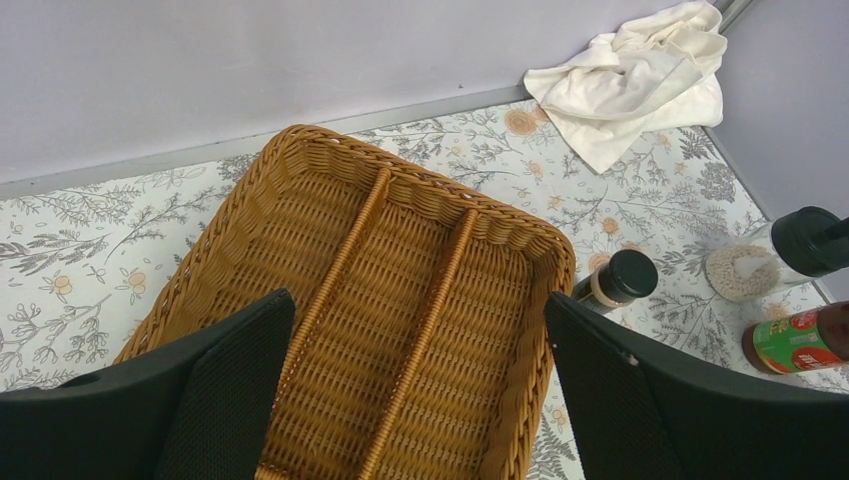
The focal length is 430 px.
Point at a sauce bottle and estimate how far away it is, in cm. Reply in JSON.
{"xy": [794, 344], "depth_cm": 40.4}
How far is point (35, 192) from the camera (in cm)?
39.3
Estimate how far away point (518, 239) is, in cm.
41.5
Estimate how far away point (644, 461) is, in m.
0.08
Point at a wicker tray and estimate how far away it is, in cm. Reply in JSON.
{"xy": [419, 269], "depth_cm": 41.5}
